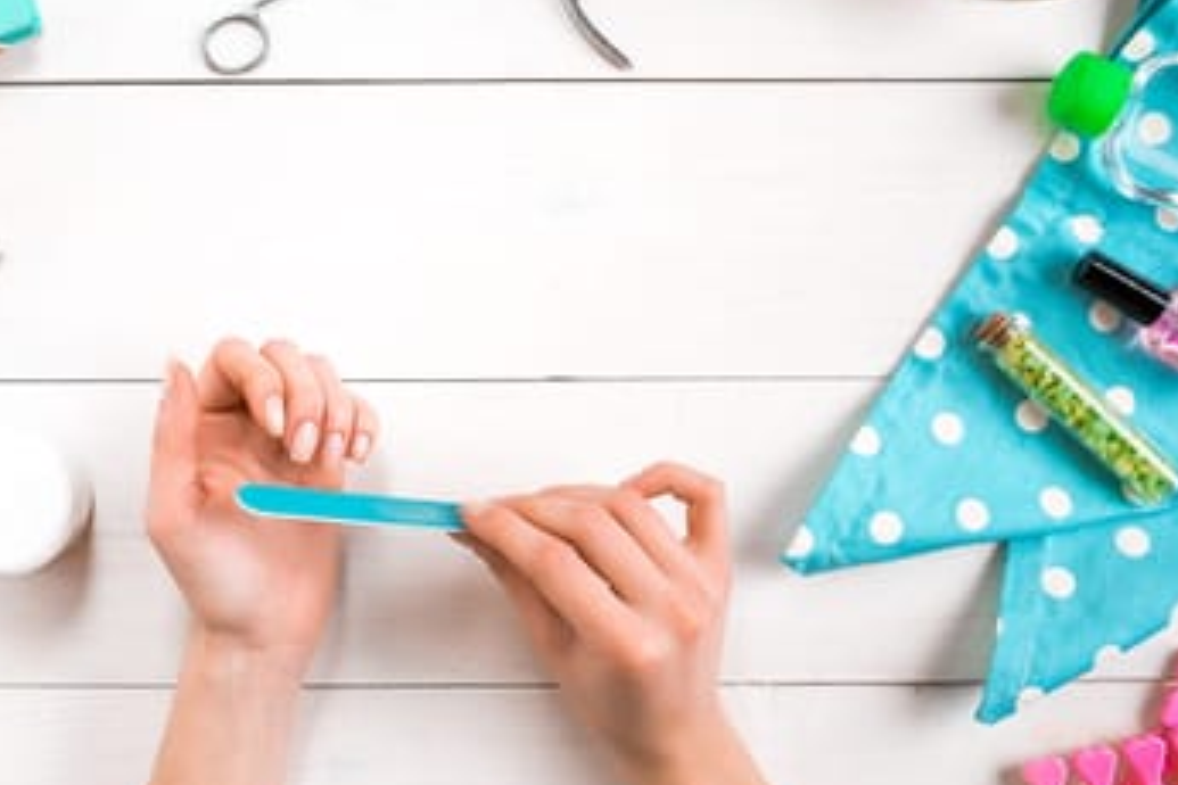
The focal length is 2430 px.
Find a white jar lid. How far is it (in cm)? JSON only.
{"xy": [5, 503], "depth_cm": 97.2}
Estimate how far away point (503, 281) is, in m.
1.011
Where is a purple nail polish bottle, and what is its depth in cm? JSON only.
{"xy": [1172, 322], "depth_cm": 98.3}
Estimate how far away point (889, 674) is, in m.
1.011
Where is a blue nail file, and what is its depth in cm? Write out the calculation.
Pixel: (349, 506)
Edges: (240, 496), (462, 517)
Span in the image = √((462 - 240)² + (517 - 496)²) = 223 px
Physical span ≈ 8.2 cm
Depth = focal length · physical span / span in the image = 2430 · 8.2 / 223 = 89.4 cm
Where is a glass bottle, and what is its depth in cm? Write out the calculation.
Pixel: (1080, 411)
Edges: (985, 319), (1172, 496)
Span in the image = √((1172 - 985)² + (496 - 319)²) = 257 px
Physical span ≈ 10.4 cm
Depth = focal length · physical span / span in the image = 2430 · 10.4 / 257 = 98.3 cm
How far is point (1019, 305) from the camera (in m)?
1.000
